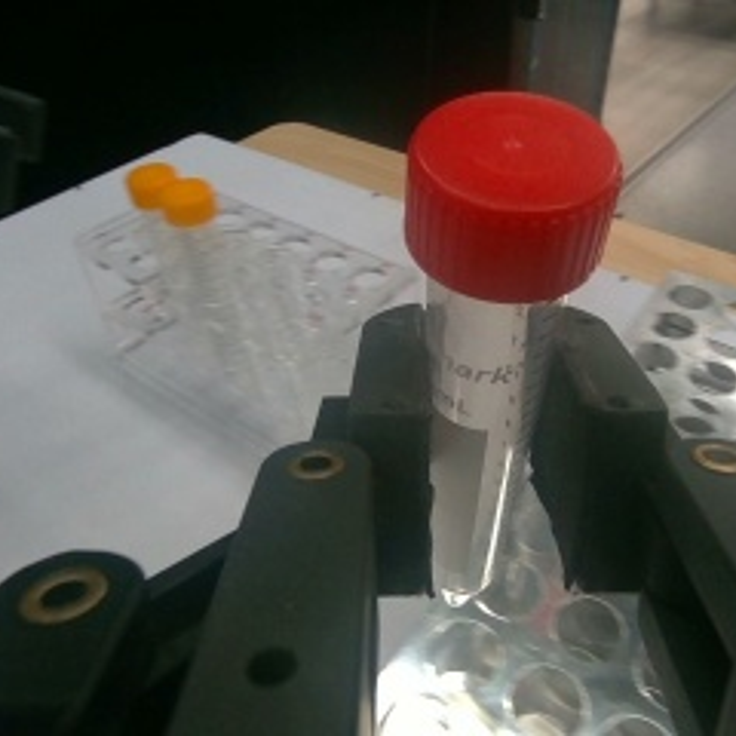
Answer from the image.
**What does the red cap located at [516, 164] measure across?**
approx. 2.0cm

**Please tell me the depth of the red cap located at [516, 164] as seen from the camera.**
approx. 6.3cm

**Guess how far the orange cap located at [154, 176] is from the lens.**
approx. 27.0cm

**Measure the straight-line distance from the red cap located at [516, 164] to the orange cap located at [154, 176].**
approx. 24.7cm

